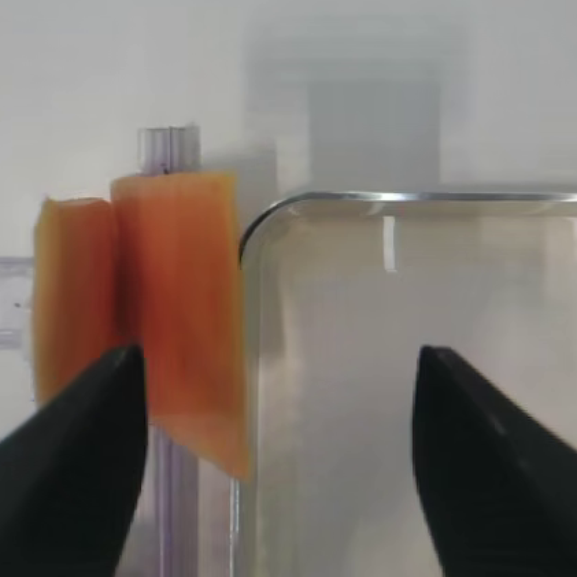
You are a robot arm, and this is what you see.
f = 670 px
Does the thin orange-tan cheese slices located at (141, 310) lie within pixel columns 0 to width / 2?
Yes
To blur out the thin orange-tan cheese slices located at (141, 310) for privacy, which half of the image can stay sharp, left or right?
Right
